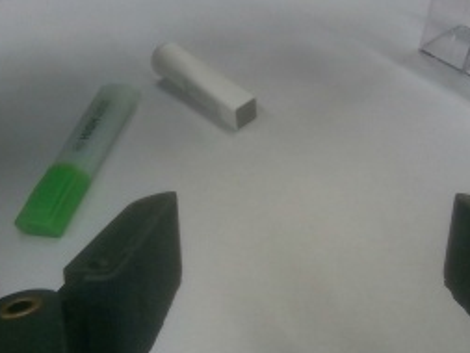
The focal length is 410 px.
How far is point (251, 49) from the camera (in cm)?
32.4
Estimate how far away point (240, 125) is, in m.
0.26
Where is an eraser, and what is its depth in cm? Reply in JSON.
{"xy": [220, 95], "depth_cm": 25.8}
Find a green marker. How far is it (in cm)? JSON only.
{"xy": [58, 192], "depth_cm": 22.1}
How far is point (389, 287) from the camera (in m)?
0.19
